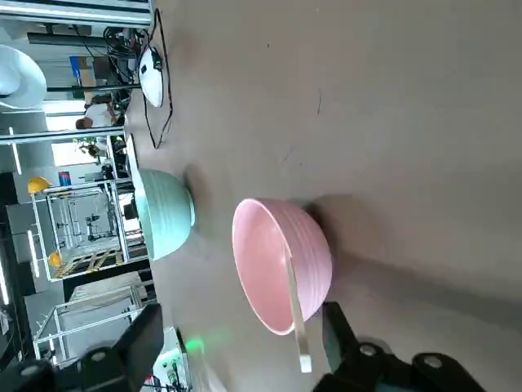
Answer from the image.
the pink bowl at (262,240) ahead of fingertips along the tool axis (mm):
171
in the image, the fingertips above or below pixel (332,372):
above
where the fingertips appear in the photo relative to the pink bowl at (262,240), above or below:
below
